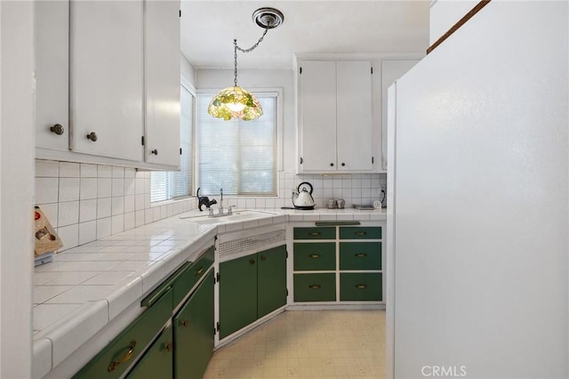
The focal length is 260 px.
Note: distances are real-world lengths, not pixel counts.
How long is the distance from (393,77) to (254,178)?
1.80 meters

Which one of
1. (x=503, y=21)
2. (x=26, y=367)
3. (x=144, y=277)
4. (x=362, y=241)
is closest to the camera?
(x=26, y=367)

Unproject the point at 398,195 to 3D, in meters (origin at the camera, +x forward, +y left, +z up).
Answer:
(0.94, -0.42, -0.02)

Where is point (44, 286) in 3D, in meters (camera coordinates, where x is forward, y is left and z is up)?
(0.77, 0.72, -0.29)

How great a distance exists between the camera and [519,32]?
0.45 m

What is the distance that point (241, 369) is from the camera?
164cm

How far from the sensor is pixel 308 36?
228 cm

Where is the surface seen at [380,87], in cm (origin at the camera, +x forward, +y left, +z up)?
(262, -98, 104)

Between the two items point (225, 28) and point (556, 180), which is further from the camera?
point (225, 28)

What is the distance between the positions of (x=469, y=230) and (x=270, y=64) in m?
2.71

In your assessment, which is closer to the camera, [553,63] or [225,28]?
[553,63]

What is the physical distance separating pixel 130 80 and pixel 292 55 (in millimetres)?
1861

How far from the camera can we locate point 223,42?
2336 mm

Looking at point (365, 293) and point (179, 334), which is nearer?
point (179, 334)

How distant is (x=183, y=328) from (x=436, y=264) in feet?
3.55

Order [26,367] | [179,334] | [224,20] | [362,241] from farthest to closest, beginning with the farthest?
[362,241] > [224,20] > [179,334] > [26,367]

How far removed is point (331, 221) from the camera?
2.39 metres

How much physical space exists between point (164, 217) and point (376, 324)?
200 centimetres

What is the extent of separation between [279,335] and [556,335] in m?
1.91

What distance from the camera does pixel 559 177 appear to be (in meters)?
0.39

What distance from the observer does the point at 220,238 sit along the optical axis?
1.81 m

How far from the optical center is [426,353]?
2.48 feet

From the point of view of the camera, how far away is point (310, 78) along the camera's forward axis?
103 inches
